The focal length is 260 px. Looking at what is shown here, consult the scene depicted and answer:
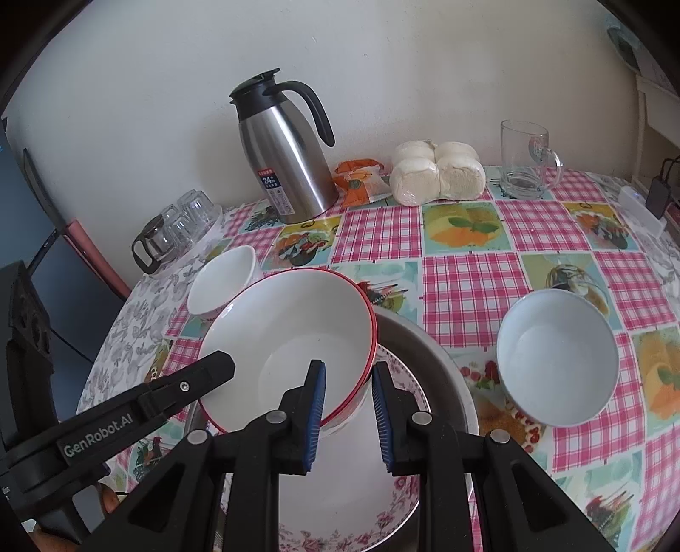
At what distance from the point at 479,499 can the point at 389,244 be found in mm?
315

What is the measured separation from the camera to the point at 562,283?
21.8 centimetres

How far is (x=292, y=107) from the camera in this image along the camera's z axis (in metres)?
0.330

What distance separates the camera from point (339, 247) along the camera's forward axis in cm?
36.8

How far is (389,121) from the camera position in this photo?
41.8 centimetres

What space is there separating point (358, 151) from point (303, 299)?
442 mm

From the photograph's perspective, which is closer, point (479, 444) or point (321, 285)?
point (479, 444)

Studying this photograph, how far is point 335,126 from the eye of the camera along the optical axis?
44.6cm

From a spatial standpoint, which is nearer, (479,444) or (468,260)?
(479,444)

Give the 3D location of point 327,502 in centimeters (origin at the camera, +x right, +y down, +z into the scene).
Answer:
(-1.2, 14.4, 14.4)

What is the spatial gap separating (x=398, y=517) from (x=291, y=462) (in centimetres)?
10.6

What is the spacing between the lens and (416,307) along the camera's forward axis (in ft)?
0.879

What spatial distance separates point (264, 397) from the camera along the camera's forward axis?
16.5 centimetres

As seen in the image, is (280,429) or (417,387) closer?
(280,429)

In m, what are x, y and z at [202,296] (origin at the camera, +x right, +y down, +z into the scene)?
(-0.199, -0.004, 0.328)

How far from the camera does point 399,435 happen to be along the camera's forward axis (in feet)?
0.242

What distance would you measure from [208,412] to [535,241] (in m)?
0.373

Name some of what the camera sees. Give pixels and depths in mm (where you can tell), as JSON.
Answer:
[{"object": "metal basin", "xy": [433, 352], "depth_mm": 171}, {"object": "round white bowl", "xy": [557, 352], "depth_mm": 163}, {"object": "pink-flowered plate", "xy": [374, 510], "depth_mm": 130}, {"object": "large red-rimmed white bowl", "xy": [297, 322], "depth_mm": 184}, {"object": "glass mug", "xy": [525, 156]}, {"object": "orange snack packet", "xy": [357, 181], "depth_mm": 396}]
